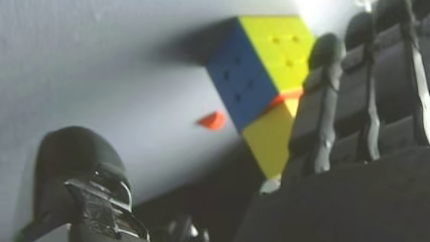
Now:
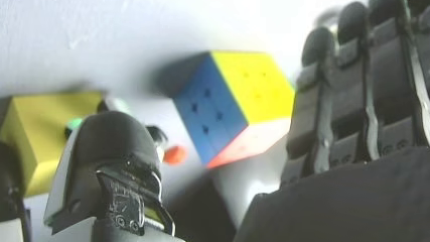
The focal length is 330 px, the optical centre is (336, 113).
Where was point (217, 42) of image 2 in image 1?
[244, 7]
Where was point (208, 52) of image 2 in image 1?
[236, 18]
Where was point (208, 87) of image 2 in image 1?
[238, 54]
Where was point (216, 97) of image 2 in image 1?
[245, 65]
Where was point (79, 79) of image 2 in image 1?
[109, 51]
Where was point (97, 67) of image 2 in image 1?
[125, 37]
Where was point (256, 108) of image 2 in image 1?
[286, 75]
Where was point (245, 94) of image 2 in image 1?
[274, 61]
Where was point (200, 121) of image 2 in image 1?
[232, 89]
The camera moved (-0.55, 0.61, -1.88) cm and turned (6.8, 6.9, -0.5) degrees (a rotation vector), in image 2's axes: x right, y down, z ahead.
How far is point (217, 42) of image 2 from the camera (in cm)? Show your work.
Same point in image 1: (244, 7)
Lens distortion: small
Corrected for the turn = (244, 7) rotated by (-6.8, -6.9, 0.5) degrees = (204, 44)
Parallax in x = 204 - 217 = -13 px
Pixels from centre = 204 - 336 = -132 px
Depth = (focal length × move right - pixels from centre × move ahead) / parallax = (330 × (-0.55) - (-132) × (-1.88)) / (-13) = (-181.5 - 248.16) / (-13) = -429.66 / (-13) = 33.1 cm
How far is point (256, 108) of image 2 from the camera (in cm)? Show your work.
Same point in image 1: (286, 75)
Lens distortion: small
Corrected for the turn = (286, 75) rotated by (-6.8, -6.9, 0.5) degrees = (245, 113)
Parallax in x = 245 - 256 = -11 px
Pixels from centre = 245 - 336 = -91 px
Depth = (focal length × move right - pixels from centre × move ahead) / parallax = (330 × (-0.55) - (-91) × (-1.88)) / (-11) = (-181.5 - 171.08) / (-11) = -352.58 / (-11) = 32.1 cm
